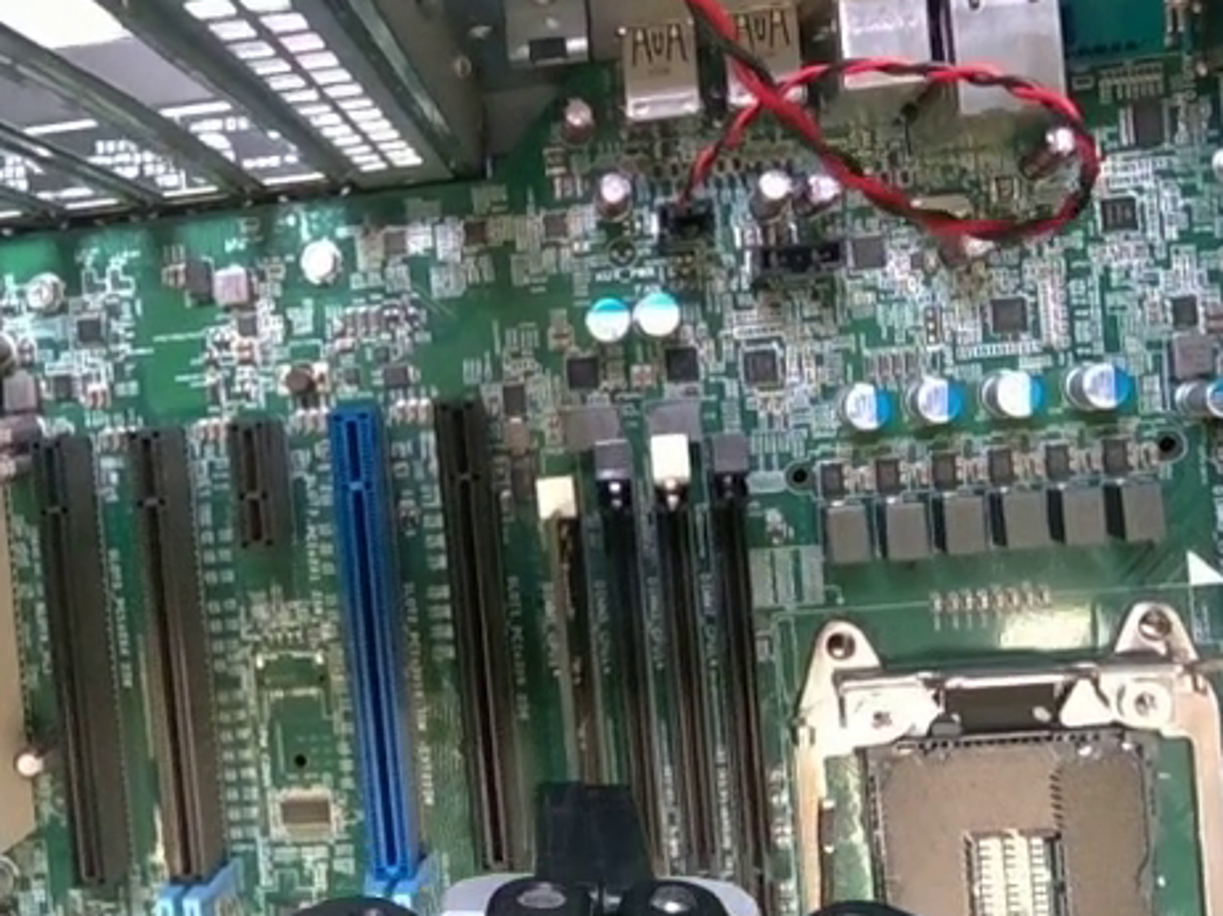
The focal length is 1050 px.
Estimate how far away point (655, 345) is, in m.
0.200
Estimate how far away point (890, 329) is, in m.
0.195
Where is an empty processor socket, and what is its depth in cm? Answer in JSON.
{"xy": [1017, 835], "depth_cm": 19.3}
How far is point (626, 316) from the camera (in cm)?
19.2
